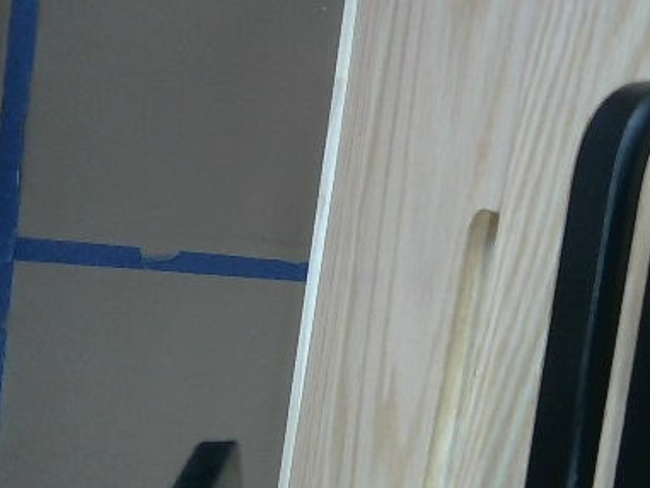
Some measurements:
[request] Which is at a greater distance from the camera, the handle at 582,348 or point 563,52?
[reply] point 563,52
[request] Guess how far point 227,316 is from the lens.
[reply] 14.9 inches
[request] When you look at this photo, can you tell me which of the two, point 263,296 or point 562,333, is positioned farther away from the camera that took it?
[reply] point 263,296
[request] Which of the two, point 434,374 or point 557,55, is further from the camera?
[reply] point 434,374
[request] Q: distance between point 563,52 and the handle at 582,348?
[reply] 3.9 inches
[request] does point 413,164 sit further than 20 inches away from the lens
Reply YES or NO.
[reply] NO
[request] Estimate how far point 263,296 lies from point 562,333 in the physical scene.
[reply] 9.8 inches
